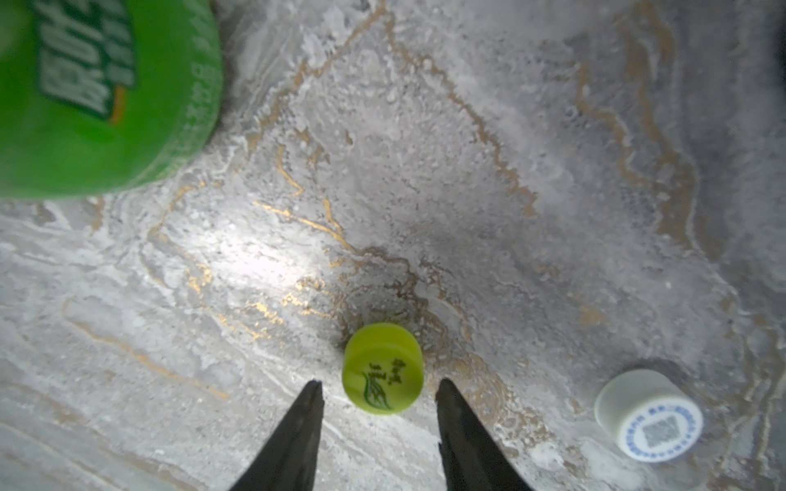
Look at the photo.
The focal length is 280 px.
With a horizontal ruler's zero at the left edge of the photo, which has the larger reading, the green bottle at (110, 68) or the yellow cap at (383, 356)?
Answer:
The yellow cap.
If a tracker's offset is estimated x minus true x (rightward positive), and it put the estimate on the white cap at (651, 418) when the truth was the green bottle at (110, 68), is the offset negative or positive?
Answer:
Positive.
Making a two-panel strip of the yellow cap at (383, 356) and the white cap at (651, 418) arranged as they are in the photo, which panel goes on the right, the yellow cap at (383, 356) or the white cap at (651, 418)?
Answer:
The white cap.
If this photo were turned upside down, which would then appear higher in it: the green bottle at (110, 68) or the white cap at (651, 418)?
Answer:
The white cap.
